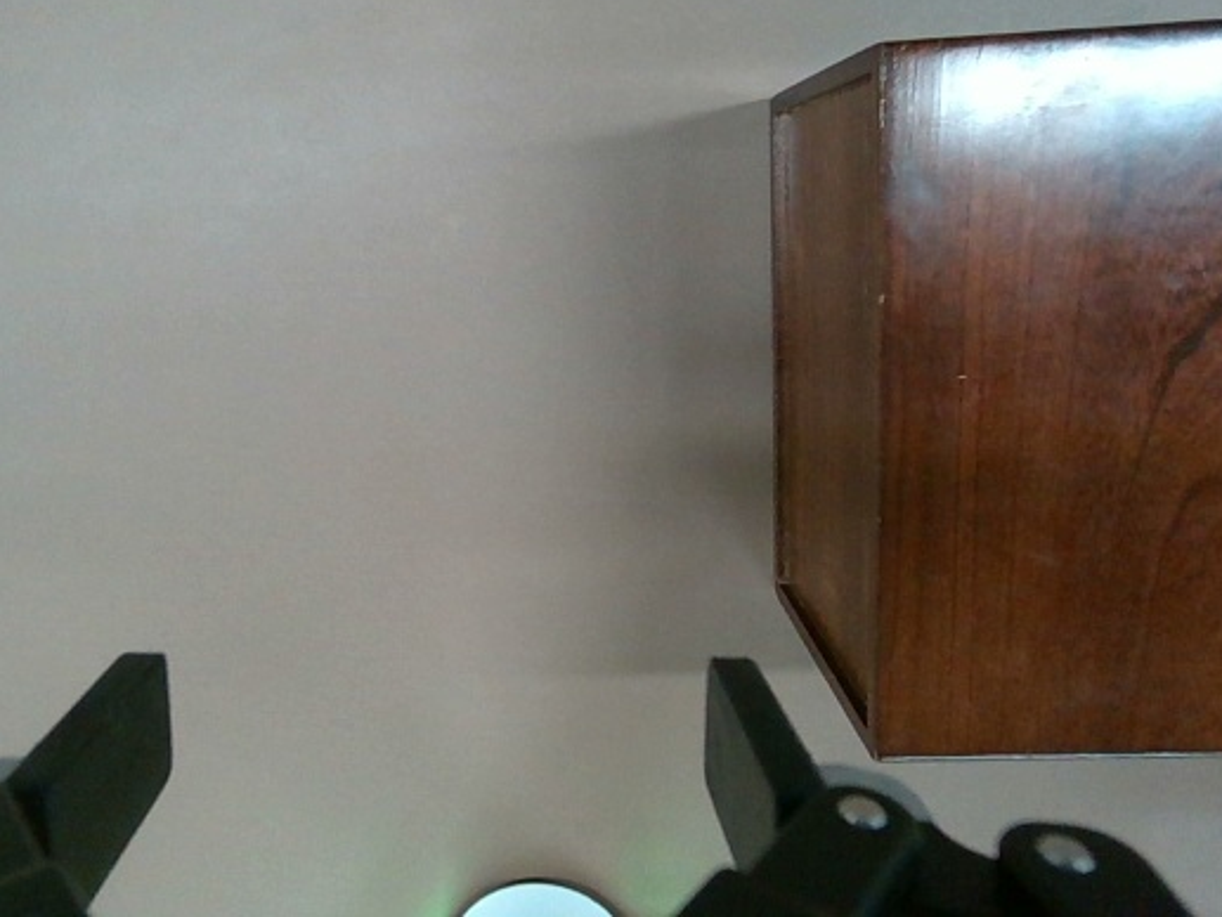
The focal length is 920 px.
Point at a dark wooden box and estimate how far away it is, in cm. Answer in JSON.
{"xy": [1019, 386], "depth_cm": 41.8}
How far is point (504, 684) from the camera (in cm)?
68.7
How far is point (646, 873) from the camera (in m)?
0.70
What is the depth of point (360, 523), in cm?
67.3
